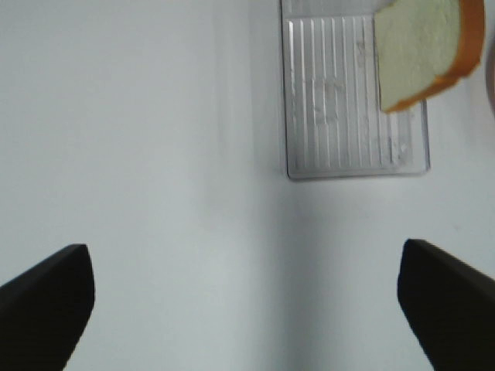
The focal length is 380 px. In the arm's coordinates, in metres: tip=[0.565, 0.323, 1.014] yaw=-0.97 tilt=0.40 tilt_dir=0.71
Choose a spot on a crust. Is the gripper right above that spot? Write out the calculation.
Crust: at (468, 57)
Going straight down, the gripper lands at: (252, 207)
Gap right in the image ≈ 0.154 m
Gap up in the image ≈ 0.118 m
Image right, in the arm's axes = (cos(yaw), sin(yaw)) = (cos(-0.97), sin(-0.97)) = (0.565, -0.825)
Image up, in the arm's axes = (-sin(yaw), cos(yaw)) = (0.825, 0.565)
Move = gap right × image right + gap up × image up = 0.154 × (0.565, -0.825) + 0.118 × (0.825, 0.565) = (0.184, -0.060) m
Goal = tip + move = (0.565, 0.323) + (0.184, -0.060) = (0.749, 0.263) m
Length of the move = √(0.184² + (-0.060)²) = 0.194 m
Lined up (within 0.02 m)? 0.194 ≥ 0.02, so no
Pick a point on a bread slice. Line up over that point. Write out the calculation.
Bread slice: at (430, 40)
Going straight down, the gripper lands at: (252, 207)
Gap right in the image ≈ 0.137 m
Gap up in the image ≈ 0.139 m
Image right, in the arm's axes = (cos(yaw), sin(yaw)) = (cos(-0.97), sin(-0.97)) = (0.565, -0.825)
Image up, in the arm's axes = (-sin(yaw), cos(yaw)) = (0.825, 0.565)
Move = gap right × image right + gap up × image up = 0.137 × (0.565, -0.825) + 0.139 × (0.825, 0.565) = (0.192, -0.034) m
Goal = tip + move = (0.565, 0.323) + (0.192, -0.034) = (0.757, 0.289) m
Length of the move = √(0.192² + (-0.034)²) = 0.195 m
Lined up before moving (within 0.02 m)? 0.195 ≥ 0.02, so no
